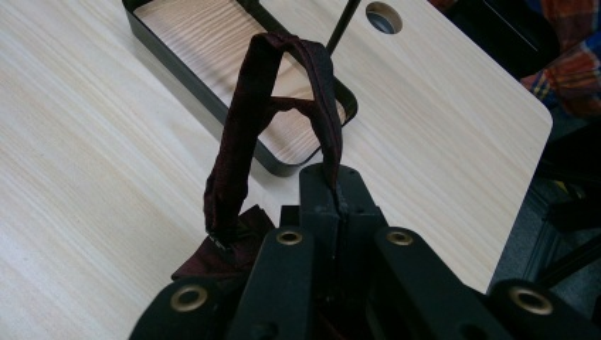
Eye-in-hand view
In this image, the depth of the point at (81, 64) is roughly 24.3 centimeters.
Measured in 3D, the distance from the point at (145, 206) to the point at (566, 128) is 173.7 centimeters.
The estimated depth of the point at (131, 274) from the camera is 20.4 centimeters.
From the viewpoint of this photo, the point at (574, 257) is 100.4 centimeters away.
In the real scene, the point at (131, 274) and the point at (81, 64) are separated by 16.9 centimeters, point to point.
The Euclidean distance from the point at (223, 54) to the point at (574, 257) measures 127.5 centimeters.
The nearer to the camera, of the point at (566, 128) and the point at (145, 206), is the point at (145, 206).
The camera is separated from the point at (223, 54) by 27.4 centimeters.
